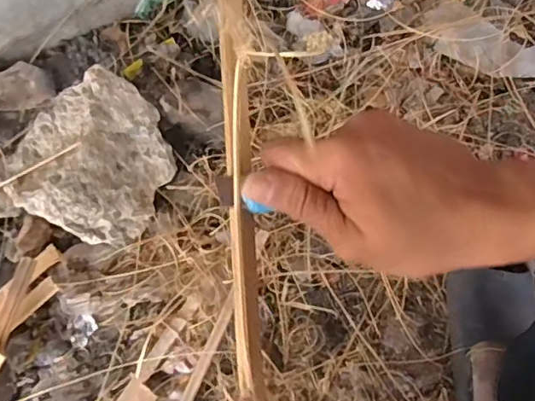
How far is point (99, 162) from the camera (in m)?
0.731
